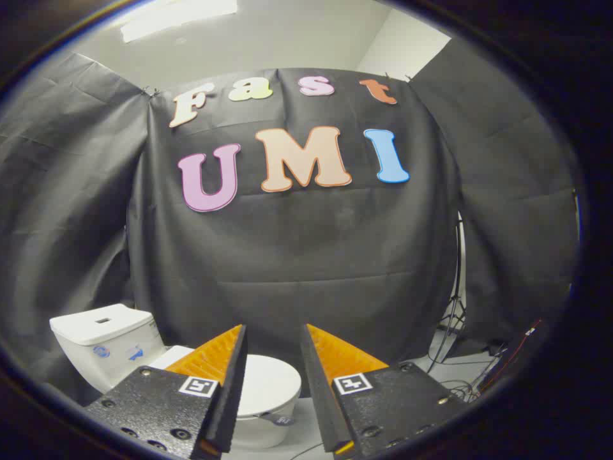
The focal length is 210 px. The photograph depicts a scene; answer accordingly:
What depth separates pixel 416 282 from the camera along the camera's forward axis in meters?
0.690

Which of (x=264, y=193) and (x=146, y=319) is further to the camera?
(x=264, y=193)

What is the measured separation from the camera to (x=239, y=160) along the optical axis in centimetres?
72.1

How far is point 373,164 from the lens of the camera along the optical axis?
734mm

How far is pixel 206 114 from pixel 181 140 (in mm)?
194

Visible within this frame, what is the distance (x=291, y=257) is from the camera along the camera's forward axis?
2.226 ft

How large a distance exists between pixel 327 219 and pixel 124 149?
1002 millimetres

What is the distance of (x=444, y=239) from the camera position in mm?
726

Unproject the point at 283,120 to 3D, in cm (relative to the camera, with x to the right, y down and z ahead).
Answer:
(-7.8, -52.8, 74.4)

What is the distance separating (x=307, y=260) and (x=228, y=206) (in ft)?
1.154

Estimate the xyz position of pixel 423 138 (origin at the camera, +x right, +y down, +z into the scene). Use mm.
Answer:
(563, -483, 752)

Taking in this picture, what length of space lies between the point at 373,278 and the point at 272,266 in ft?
1.155

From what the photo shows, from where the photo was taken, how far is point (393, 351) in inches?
25.78

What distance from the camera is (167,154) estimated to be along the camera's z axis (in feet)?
2.380

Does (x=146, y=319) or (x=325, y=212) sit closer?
(x=146, y=319)

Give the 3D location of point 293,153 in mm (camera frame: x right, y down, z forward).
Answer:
(-42, -332, 724)

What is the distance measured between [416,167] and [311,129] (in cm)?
46.6

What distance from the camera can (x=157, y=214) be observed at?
0.677 metres

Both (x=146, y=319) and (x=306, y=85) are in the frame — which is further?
(x=306, y=85)

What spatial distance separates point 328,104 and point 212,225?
0.780 meters

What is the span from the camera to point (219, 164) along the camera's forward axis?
0.717 m
